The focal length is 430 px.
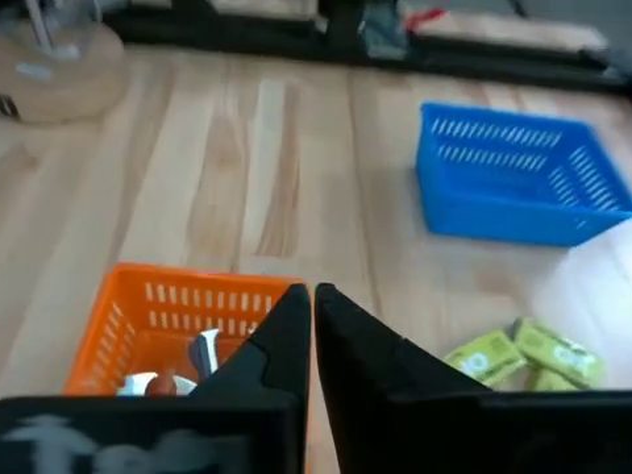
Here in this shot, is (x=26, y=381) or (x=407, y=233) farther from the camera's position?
(x=407, y=233)

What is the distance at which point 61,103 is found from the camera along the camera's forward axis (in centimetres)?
36.2

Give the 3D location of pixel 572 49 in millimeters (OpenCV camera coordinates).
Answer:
(336, -247, 588)

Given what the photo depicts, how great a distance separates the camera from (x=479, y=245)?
36.3 centimetres

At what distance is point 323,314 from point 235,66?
0.45m

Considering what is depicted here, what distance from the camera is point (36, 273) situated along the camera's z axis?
0.917ft

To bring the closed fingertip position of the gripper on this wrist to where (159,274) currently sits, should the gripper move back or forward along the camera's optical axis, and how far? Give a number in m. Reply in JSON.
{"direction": "forward", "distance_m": 0.123}

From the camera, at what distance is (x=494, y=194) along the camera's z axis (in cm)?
40.8

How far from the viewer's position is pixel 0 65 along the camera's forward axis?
0.36 metres

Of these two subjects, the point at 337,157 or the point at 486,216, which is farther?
the point at 337,157

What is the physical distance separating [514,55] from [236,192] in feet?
1.37

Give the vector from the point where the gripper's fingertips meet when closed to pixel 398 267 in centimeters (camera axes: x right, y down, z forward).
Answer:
(6.1, 0.5, 22.6)

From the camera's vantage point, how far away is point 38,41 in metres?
0.38

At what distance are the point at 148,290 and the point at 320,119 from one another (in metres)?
0.27

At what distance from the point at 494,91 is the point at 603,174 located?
200mm

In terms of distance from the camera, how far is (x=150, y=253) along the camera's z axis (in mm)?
306

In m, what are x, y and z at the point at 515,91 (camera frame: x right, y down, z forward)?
(0.237, -0.174, 0.530)

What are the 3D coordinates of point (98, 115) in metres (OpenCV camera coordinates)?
(-0.207, -0.116, 0.390)

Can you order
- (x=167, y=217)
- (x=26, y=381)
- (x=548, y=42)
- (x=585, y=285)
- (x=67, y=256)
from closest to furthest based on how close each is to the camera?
1. (x=26, y=381)
2. (x=67, y=256)
3. (x=167, y=217)
4. (x=585, y=285)
5. (x=548, y=42)

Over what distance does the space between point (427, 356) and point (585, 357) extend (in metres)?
0.28

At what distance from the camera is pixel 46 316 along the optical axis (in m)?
0.26

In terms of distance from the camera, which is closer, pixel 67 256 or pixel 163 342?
pixel 163 342

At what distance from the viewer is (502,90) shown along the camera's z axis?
52.7 centimetres

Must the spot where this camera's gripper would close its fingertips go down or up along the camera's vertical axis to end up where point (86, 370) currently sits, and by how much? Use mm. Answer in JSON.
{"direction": "down", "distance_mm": 47}

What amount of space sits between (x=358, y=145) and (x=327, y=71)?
13.0 cm

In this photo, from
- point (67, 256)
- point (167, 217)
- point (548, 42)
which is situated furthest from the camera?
point (548, 42)

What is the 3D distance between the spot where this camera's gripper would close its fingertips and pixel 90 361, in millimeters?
154
